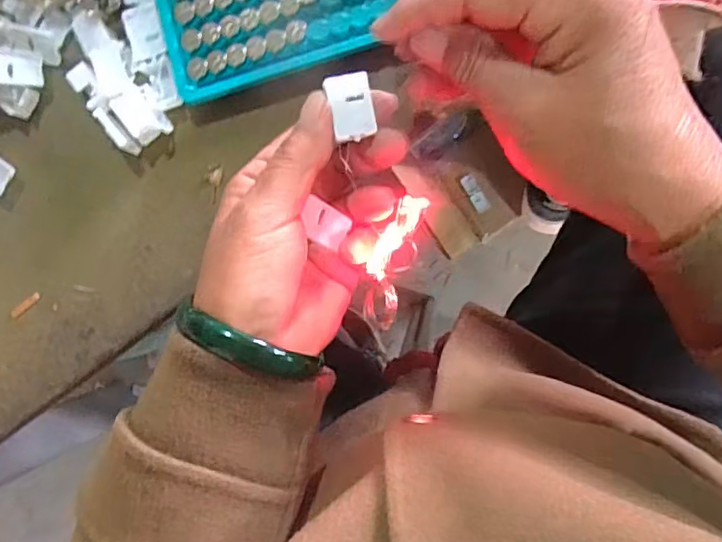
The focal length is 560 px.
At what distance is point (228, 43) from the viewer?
303 millimetres

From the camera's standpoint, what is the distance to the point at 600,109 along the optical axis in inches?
7.40

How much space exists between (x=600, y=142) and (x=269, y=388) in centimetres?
16.2

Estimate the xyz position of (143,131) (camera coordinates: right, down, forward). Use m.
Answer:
(-0.120, -0.077, 0.312)

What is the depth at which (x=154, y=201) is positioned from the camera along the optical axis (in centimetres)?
32.5

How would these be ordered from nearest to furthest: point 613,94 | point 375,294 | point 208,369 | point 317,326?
1. point 613,94
2. point 208,369
3. point 317,326
4. point 375,294

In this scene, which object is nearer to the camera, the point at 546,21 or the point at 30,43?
the point at 546,21

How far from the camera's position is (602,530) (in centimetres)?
17.2

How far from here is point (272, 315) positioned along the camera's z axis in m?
0.24

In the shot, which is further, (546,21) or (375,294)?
(375,294)

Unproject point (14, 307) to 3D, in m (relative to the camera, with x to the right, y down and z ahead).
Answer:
(-0.213, 0.022, 0.342)

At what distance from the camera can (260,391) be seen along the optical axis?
9.52 inches

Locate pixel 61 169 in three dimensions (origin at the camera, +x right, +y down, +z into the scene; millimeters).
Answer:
(-179, -60, 336)

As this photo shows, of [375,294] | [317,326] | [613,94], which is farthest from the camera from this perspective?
[375,294]

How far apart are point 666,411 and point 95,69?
0.40 m

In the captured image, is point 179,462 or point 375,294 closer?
point 179,462

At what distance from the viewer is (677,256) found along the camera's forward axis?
0.20 metres

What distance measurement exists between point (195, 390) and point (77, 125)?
0.20 meters

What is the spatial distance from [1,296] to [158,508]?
197 mm

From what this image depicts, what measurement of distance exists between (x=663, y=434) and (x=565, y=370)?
0.231ft

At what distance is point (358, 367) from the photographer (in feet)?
1.58

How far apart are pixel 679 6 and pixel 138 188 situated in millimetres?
297

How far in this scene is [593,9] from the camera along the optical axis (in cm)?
17.9
